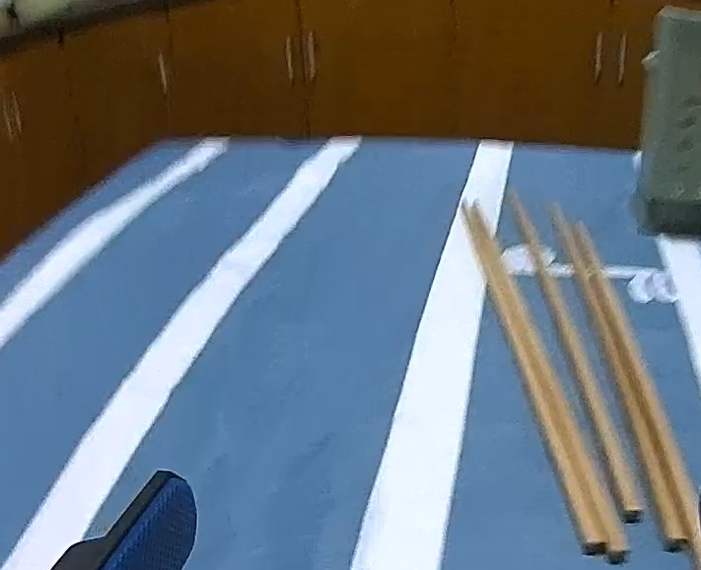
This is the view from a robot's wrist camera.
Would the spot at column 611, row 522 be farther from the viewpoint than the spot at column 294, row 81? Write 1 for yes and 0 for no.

0

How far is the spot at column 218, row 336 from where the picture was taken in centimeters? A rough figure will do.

roughly 30 centimeters

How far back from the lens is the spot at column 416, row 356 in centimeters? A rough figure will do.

roughly 27 centimeters

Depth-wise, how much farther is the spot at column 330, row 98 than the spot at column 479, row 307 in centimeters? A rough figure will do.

roughly 120 centimeters

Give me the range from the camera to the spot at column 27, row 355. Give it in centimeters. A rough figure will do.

roughly 30 centimeters

